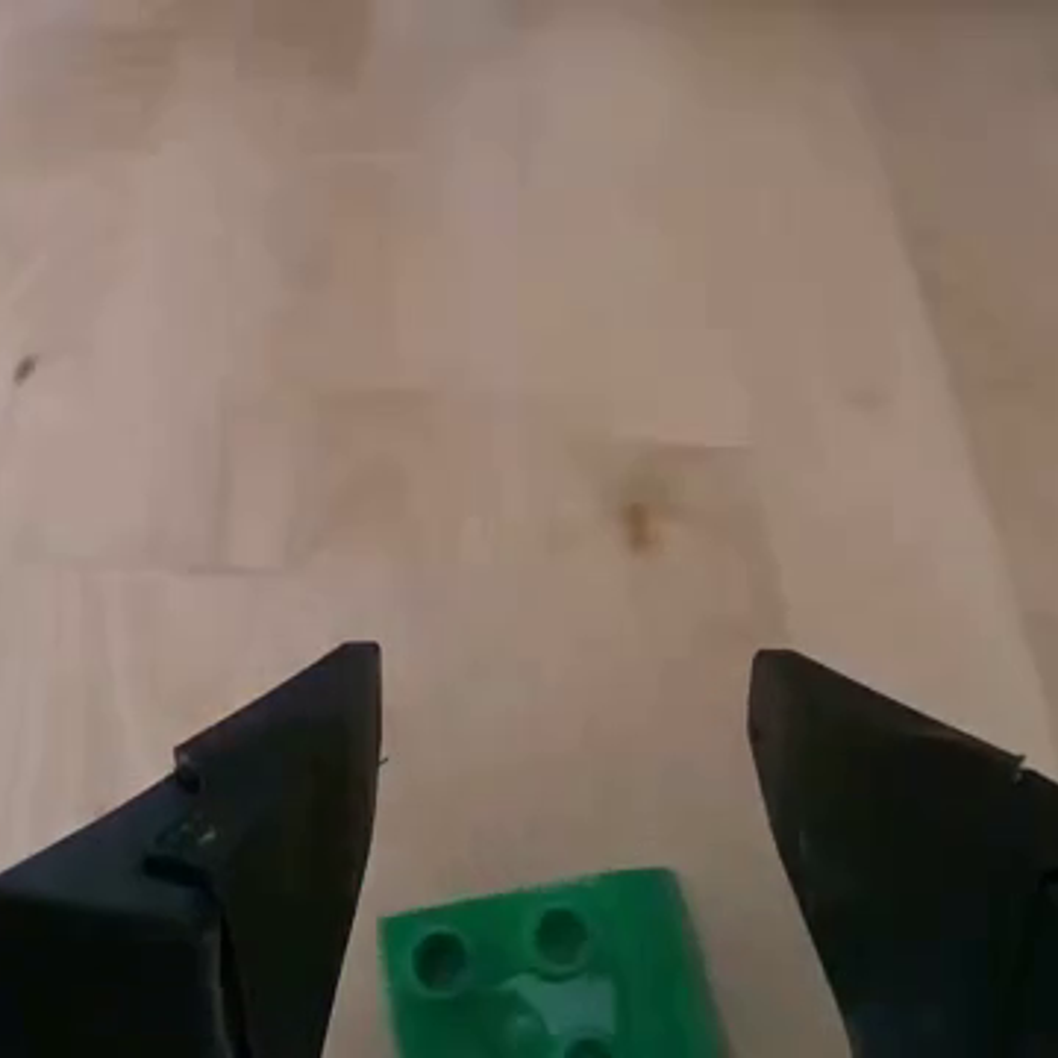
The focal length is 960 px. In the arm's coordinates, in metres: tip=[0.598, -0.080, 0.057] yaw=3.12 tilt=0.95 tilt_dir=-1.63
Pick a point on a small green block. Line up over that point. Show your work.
Small green block: pixel (542, 956)
Spot straight below the gripper: (526, 839)
Error right in the picture ~ -0.001 m
Error up in the picture ~ -0.021 m
Picture right, in the arm's axes = (cos(yaw), sin(yaw)) = (cos(3.12), sin(3.12)) = (-1.000, 0.022)
Picture up, in the arm's axes = (-sin(yaw), cos(yaw)) = (-0.022, -1.000)
Move = error right * picture right + error up * picture up = -0.001 * (-1.000, 0.022) + (-0.021) * (-0.022, -1.000) = (0.001, 0.021) m
New position = tip + move = (0.598, -0.080) + (0.001, 0.021) = (0.599, -0.059) m
Distance to move = sqrt(0.001**2 + 0.021**2) = 0.021 m
Lined up already (within 0.02 m)? 0.021 >= 0.02, so no
